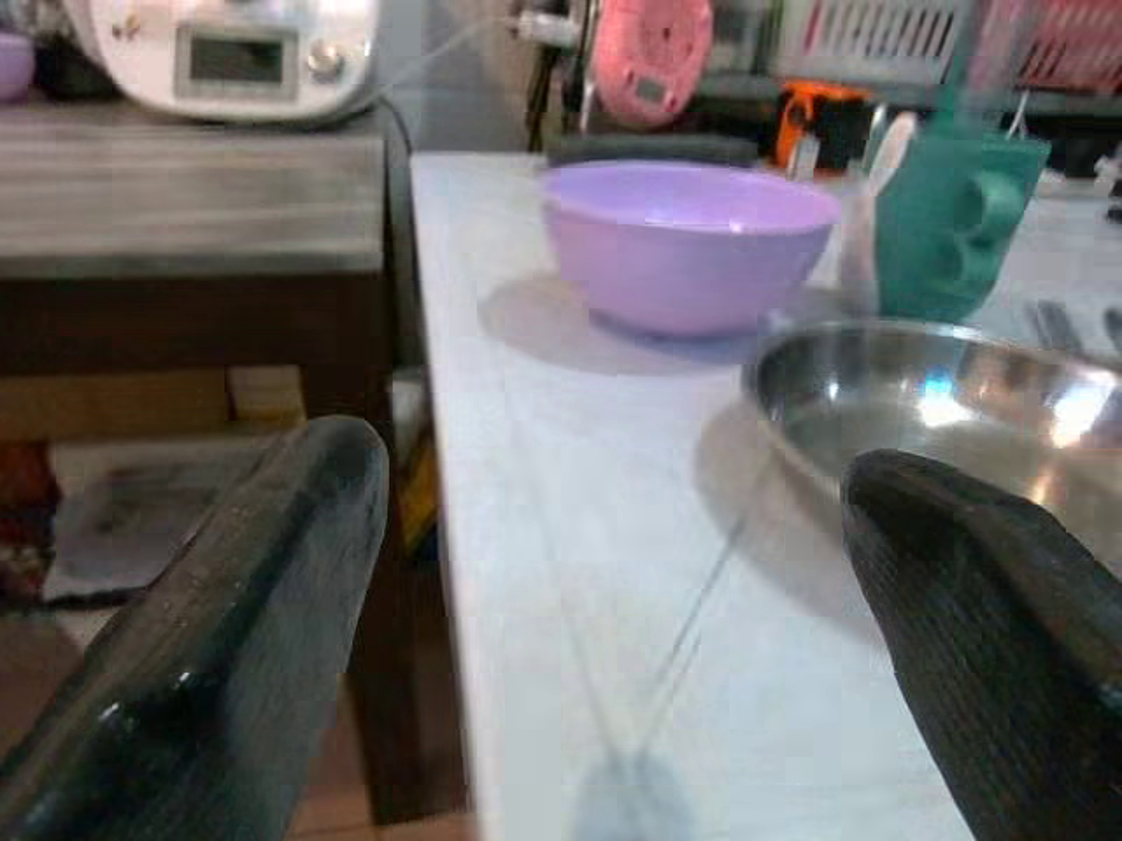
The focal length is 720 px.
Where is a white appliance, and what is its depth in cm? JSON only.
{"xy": [207, 60], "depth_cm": 72.1}
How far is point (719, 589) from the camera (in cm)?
19.7
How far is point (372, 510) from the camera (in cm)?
9.4
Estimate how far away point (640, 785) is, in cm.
14.5
